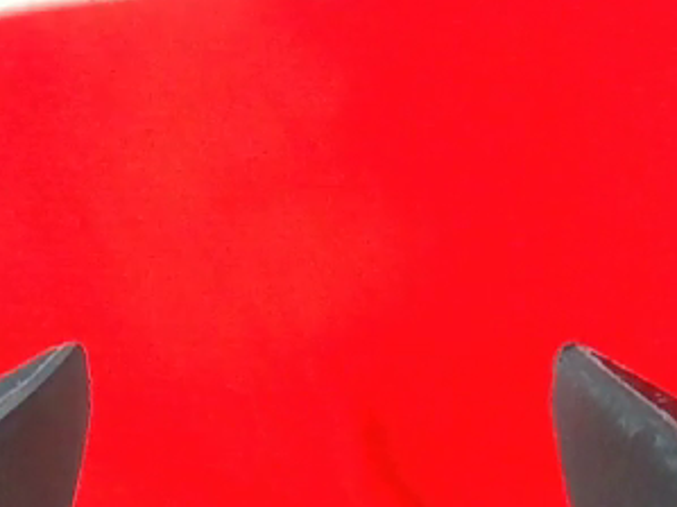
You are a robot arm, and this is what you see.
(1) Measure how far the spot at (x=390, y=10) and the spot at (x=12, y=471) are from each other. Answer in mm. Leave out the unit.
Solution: 252
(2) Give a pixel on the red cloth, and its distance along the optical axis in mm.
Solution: (x=535, y=157), 301 millimetres
